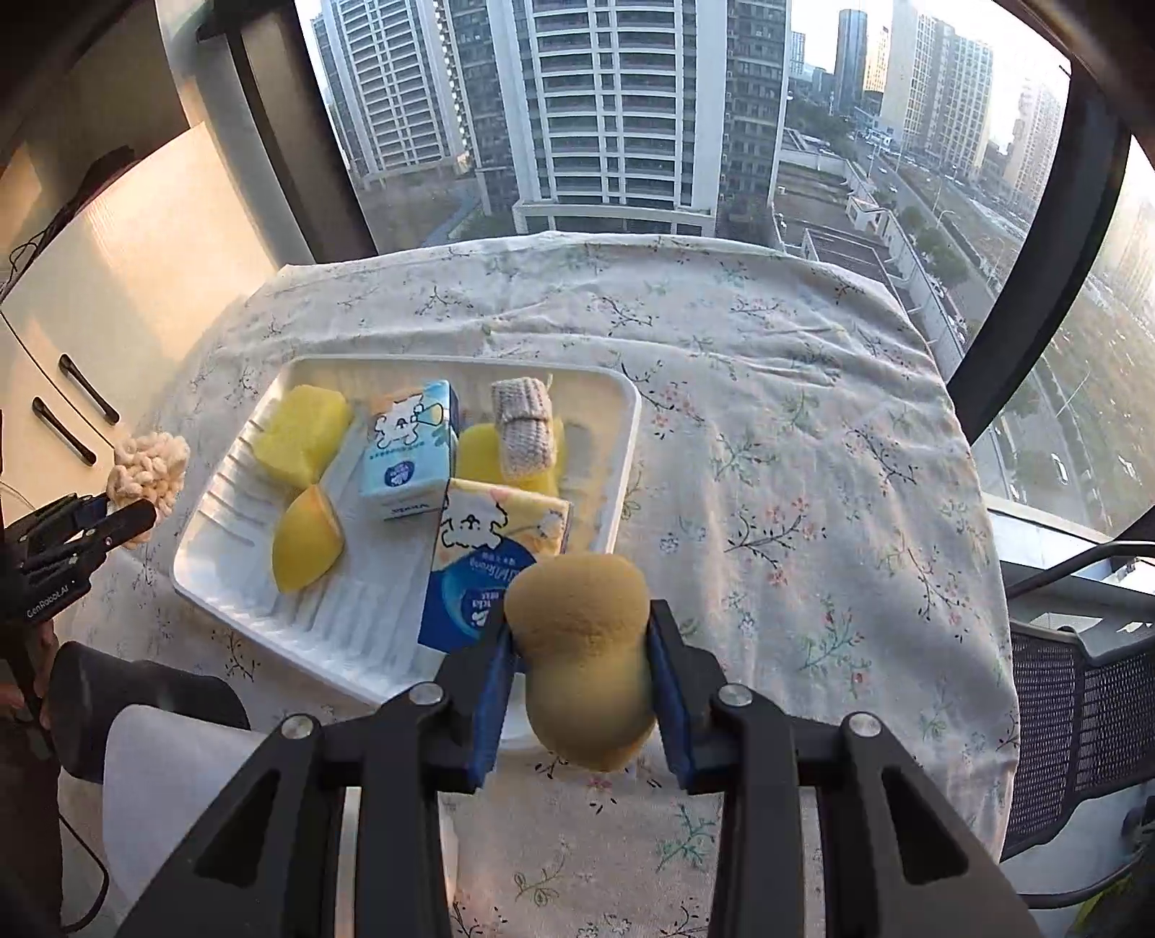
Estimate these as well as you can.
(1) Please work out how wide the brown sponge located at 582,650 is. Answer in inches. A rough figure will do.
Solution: 1 inch
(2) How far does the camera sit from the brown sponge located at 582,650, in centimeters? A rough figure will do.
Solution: 10 centimeters
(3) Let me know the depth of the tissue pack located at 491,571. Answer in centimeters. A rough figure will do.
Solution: 17 centimeters
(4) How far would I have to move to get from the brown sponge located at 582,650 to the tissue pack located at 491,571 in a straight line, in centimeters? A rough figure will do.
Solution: 8 centimeters
